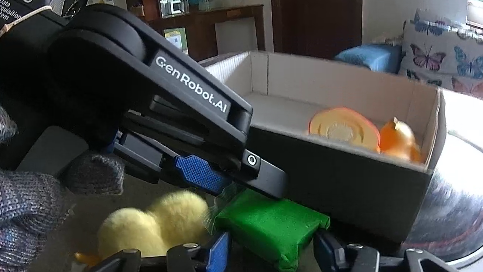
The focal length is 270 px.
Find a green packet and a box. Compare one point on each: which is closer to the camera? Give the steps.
Green packet: at (275, 230), depth ≈ 13.9 cm
Box: at (367, 190), depth ≈ 18.1 cm
Depths: 13.9 < 18.1
Answer: green packet
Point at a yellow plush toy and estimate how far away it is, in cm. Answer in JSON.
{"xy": [174, 220], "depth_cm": 17.1}
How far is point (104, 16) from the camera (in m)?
0.071
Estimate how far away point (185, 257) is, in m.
0.087
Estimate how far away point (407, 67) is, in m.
1.392
